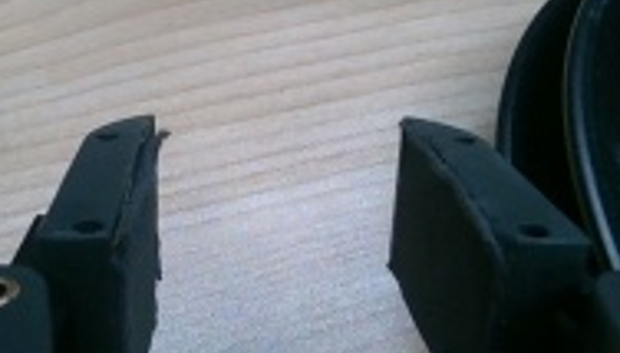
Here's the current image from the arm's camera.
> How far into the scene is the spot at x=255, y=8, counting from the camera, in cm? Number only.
18.2
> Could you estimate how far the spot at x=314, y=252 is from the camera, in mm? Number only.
140
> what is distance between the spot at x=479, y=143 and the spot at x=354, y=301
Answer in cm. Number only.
4.9
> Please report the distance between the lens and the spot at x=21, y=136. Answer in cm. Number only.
14.5
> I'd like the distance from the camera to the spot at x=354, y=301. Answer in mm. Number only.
134
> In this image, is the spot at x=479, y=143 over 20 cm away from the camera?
No.
